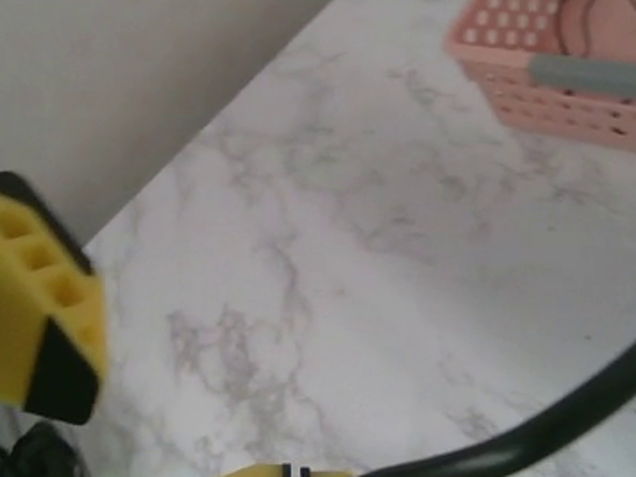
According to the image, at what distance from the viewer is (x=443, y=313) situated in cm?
41.9

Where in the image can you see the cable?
(508, 451)

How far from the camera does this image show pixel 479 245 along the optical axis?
0.432 m

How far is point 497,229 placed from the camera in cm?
43.2

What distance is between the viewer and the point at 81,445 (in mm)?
512

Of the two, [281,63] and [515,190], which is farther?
[281,63]

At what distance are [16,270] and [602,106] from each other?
1.060 ft

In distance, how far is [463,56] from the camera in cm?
40.8

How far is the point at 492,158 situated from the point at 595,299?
0.128 m

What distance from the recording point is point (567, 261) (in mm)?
396

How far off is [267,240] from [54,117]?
26.1 cm

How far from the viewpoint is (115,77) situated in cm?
65.9

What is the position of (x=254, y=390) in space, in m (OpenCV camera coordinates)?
(-0.041, 0.099, 0.457)

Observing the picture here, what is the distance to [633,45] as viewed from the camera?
45.3 centimetres

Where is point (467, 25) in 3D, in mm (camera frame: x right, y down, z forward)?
(90, -129, 429)

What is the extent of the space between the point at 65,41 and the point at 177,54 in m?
0.109

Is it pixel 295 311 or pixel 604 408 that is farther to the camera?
pixel 295 311

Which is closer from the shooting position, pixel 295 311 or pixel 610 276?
pixel 610 276
